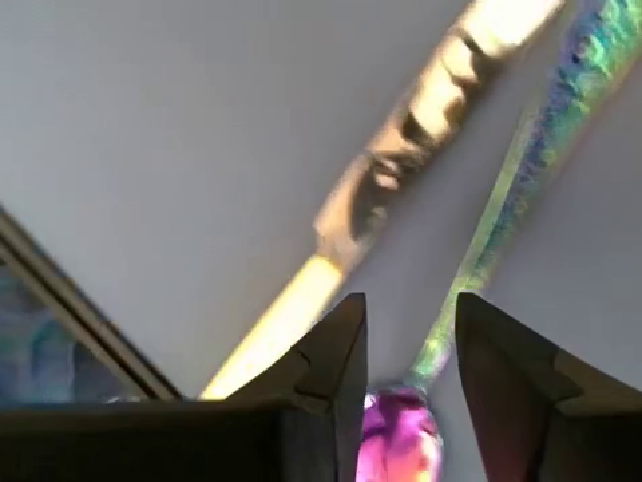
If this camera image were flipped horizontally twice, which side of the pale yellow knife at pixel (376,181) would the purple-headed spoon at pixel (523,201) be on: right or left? Right.
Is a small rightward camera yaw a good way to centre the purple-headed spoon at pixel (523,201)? Yes.
